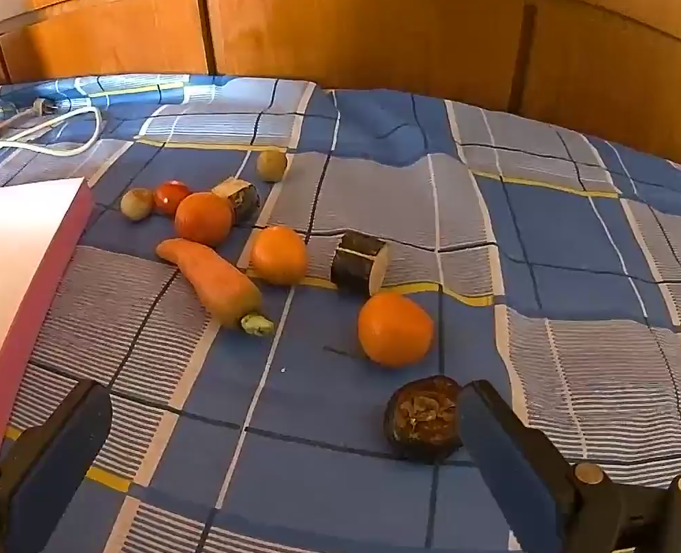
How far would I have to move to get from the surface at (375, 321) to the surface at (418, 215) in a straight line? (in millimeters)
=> ~132 mm.
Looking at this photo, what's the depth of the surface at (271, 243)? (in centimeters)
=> ~25.4 cm.
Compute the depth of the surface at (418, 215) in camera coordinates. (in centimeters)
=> ~31.7 cm.
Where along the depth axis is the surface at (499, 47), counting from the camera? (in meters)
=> ~0.423 m.
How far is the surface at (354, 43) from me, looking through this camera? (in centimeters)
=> ~44.3 cm.
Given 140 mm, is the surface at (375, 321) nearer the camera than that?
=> No.
